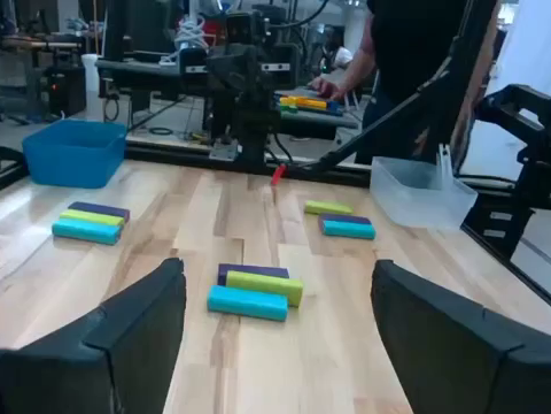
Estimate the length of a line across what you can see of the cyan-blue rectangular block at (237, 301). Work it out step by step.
Actual span ≈ 7.5 cm
Opposite edges: (208, 297), (287, 309)
Span in the image = √((287 − 208)² + (309 − 297)²) = 80 px
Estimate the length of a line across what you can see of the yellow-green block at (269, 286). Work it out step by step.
Actual span ≈ 7.6 cm
Opposite edges: (228, 276), (302, 294)
Span in the image = √((302 − 228)² + (294 − 276)²) = 76 px
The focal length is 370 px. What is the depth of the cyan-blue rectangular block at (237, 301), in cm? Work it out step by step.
Distance from the camera = focal length × actual span ÷ span in the image = 370 × 7.5 ÷ 80 = 34.7 cm
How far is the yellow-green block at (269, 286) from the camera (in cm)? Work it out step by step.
Distance from the camera = focal length × actual span ÷ span in the image = 370 × 7.6 ÷ 76 = 37.0 cm
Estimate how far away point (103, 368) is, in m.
0.06
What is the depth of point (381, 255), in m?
0.50
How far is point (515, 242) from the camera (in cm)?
81.4
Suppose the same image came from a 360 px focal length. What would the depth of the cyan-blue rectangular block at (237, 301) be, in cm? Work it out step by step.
Distance from the camera = focal length × actual span ÷ span in the image = 360 × 7.5 ÷ 80 = 33.8 cm
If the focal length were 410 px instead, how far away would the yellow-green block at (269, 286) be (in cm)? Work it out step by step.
Distance from the camera = focal length × actual span ÷ span in the image = 410 × 7.6 ÷ 76 = 41.0 cm
